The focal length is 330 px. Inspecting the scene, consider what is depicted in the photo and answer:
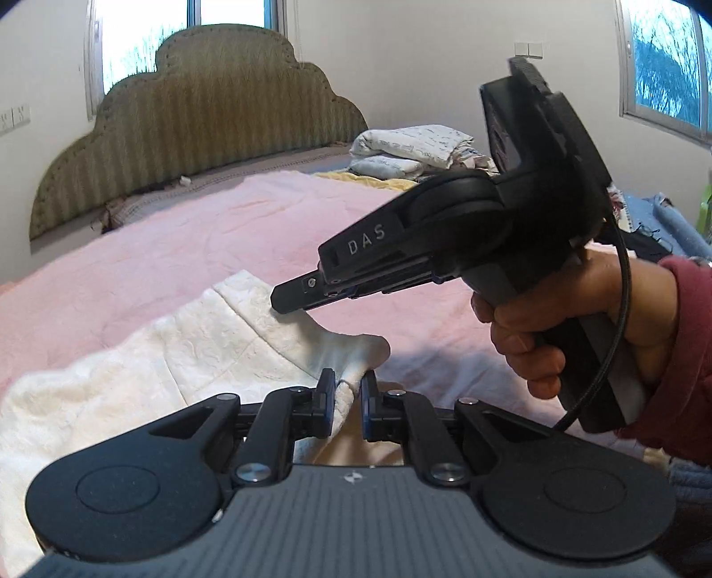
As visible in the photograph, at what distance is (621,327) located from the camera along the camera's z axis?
10.1 centimetres

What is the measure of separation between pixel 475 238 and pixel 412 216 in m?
0.025

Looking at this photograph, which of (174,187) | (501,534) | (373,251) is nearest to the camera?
(501,534)

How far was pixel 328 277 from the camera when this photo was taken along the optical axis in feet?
0.492

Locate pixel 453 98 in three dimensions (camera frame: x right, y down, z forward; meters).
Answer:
(0.639, -1.273, 1.743)

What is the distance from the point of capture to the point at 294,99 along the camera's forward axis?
163.7 cm

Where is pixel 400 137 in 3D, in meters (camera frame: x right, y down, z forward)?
(0.159, -0.534, 0.987)

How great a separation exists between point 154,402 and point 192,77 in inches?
62.02

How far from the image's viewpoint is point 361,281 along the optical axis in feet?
0.503

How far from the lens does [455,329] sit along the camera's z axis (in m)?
0.274

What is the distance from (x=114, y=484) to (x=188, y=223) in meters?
0.614

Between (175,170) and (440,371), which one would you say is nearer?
(440,371)

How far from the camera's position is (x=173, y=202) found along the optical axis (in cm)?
94.6

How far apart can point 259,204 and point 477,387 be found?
1.855 ft

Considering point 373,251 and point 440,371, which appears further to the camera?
point 440,371

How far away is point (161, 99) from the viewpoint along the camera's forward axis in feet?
3.537

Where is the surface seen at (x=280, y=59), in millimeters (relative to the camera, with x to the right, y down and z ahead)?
(-396, -1335, 1453)

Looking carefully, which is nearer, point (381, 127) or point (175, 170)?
point (175, 170)

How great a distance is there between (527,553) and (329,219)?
0.531 meters

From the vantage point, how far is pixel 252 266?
400mm

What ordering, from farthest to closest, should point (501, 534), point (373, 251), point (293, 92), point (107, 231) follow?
point (293, 92)
point (107, 231)
point (373, 251)
point (501, 534)

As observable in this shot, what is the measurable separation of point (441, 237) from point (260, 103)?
69.85 inches

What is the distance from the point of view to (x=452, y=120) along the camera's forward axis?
1.830 metres
